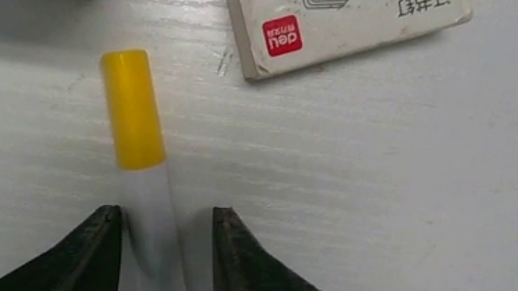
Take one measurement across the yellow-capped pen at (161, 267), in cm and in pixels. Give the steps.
Actual size ≈ 1.2 cm
Opposite edges: (137, 271), (181, 264)
Size in pixels = √((181 − 137)² + (271 − 264)²) = 45 px
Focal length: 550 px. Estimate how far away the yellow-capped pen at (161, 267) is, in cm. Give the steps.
Distance from the camera = focal length × actual size / size in pixels = 550 × 1.2 / 45 = 14.7 cm
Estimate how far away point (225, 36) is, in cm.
14.5
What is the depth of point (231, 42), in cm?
14.5
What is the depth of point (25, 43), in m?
0.145
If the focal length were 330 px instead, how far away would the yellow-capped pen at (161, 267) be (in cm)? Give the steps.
Distance from the camera = focal length × actual size / size in pixels = 330 × 1.2 / 45 = 8.8 cm
